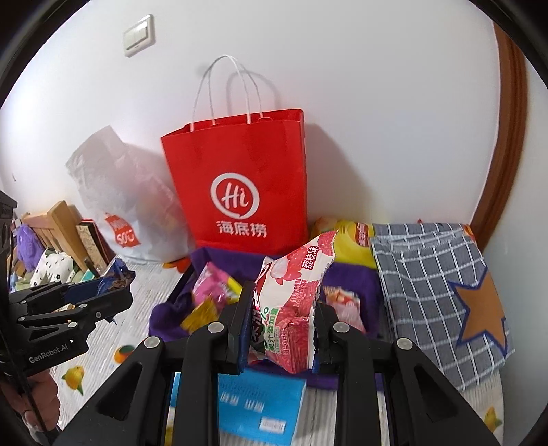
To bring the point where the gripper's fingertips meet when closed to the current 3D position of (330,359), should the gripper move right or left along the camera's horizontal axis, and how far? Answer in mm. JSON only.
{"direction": "right", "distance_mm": 18}

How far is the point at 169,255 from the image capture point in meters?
0.421

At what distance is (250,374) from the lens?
0.652ft

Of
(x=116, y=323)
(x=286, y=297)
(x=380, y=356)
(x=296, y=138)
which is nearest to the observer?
(x=380, y=356)

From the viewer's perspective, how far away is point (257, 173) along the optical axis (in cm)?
29.4

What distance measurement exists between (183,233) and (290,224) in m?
0.238

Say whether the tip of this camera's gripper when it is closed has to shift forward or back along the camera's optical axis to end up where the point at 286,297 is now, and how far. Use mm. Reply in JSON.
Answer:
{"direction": "back", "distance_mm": 42}

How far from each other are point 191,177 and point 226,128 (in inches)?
4.27

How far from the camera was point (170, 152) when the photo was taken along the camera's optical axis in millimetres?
290

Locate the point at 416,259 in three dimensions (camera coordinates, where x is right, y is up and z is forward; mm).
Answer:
(264, -49, 338)

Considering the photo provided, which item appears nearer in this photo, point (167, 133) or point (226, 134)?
point (226, 134)

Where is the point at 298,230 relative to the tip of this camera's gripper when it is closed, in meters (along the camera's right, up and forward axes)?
(0.033, 0.042, 0.216)

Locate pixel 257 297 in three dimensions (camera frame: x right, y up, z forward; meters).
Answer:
(-0.010, -0.030, 0.097)

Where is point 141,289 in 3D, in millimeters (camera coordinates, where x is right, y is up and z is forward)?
(-291, -119, 373)

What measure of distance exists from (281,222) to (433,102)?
14.76 inches

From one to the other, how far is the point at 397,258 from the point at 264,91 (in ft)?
1.250

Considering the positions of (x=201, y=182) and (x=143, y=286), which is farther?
(x=143, y=286)

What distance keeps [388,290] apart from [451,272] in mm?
168

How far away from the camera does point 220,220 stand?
369mm

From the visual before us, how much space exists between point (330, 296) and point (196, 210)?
272 millimetres

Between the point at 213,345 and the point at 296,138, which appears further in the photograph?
the point at 296,138

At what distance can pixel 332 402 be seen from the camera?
204mm

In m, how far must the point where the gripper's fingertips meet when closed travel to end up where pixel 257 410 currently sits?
0.154

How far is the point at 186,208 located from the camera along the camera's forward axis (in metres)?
0.366

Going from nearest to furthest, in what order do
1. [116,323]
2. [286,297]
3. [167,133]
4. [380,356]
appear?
[380,356] < [286,297] < [116,323] < [167,133]

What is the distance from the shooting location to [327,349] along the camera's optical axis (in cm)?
7.0

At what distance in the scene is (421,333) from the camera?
0.751 feet
